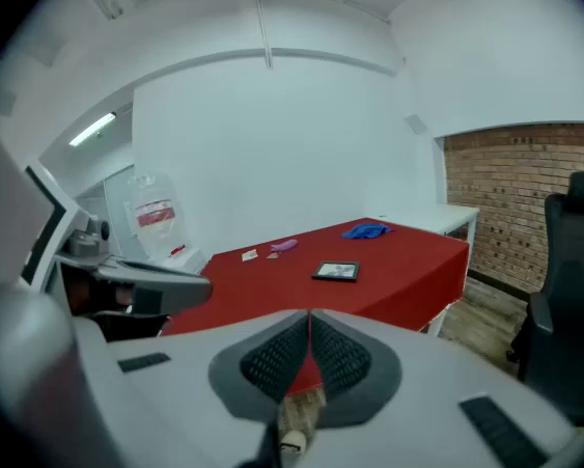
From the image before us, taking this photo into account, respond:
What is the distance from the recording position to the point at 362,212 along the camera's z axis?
47.38 inches

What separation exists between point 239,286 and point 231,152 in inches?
32.50

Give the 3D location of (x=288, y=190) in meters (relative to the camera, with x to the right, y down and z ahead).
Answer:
(-0.023, -0.298, 1.052)

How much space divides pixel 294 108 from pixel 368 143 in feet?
2.151

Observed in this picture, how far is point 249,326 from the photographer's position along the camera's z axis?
0.260 feet

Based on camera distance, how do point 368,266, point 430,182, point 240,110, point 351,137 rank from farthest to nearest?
point 430,182
point 351,137
point 240,110
point 368,266

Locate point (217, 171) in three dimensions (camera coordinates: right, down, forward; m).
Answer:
(-0.484, -0.396, 0.930)

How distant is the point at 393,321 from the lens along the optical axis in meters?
0.381

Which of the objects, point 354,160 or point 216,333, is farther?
point 354,160

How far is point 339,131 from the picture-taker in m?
1.029

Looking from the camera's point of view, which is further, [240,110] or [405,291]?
[240,110]

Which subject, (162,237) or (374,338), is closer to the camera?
(374,338)

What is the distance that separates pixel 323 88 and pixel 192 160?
3.542ft

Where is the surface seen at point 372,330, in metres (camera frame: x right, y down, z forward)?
(0.042, 0.051, 0.069)

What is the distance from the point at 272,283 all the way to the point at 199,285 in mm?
459

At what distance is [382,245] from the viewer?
0.655 m

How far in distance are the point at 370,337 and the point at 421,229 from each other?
94.3cm

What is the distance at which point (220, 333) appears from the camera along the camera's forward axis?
68 millimetres

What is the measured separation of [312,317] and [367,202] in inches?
51.04

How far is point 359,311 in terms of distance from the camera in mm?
346

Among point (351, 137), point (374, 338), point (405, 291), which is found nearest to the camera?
point (374, 338)

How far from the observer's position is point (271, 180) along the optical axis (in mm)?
1014

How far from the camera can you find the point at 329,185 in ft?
3.615
